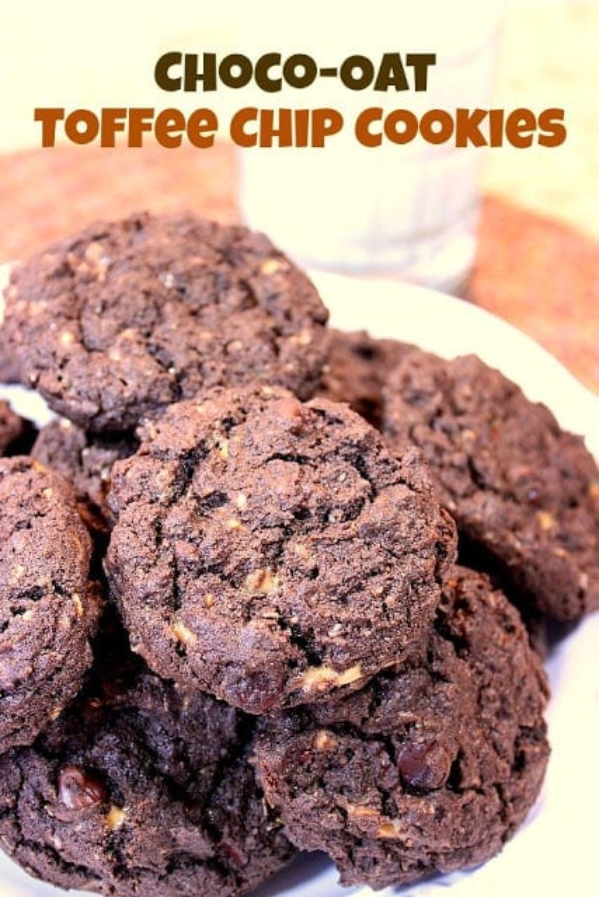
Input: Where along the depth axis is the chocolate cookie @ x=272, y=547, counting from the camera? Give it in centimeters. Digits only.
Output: 31.9
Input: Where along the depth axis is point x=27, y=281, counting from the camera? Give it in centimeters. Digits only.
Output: 38.7
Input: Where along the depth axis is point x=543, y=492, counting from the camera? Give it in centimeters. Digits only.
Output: 38.5
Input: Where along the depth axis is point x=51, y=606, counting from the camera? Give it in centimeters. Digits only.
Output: 31.5
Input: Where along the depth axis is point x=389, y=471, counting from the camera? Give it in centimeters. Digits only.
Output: 33.2
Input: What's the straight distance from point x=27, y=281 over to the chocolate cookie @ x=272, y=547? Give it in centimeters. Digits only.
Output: 11.0
